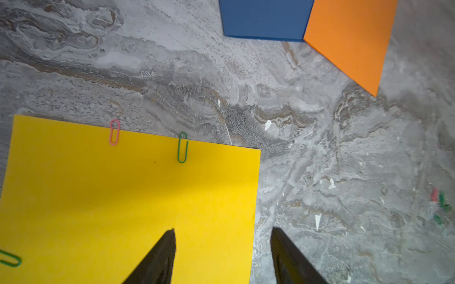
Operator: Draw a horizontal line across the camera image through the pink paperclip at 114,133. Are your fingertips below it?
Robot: yes
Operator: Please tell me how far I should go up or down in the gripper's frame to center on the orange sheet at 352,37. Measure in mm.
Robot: 115 up
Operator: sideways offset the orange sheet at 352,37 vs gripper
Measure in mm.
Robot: 187 to the right
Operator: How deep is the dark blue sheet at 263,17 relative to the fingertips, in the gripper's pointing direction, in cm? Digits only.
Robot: 17
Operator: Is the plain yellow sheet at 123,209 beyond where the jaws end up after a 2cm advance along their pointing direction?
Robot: yes
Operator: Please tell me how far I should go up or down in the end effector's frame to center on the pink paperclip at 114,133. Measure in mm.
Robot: 34 up
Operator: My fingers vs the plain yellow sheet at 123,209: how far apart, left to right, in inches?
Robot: 3 to the left
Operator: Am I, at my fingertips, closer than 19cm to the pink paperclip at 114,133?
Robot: yes
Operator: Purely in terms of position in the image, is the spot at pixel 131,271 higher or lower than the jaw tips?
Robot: lower
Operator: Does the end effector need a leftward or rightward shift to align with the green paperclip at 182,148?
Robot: left
